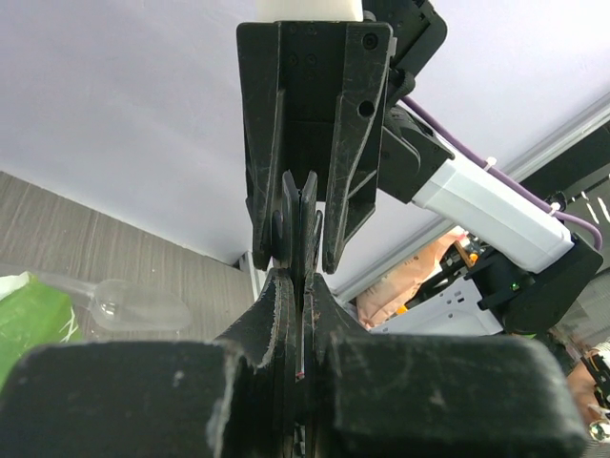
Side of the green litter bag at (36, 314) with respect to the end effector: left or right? left
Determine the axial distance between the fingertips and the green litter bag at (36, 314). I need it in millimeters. 16
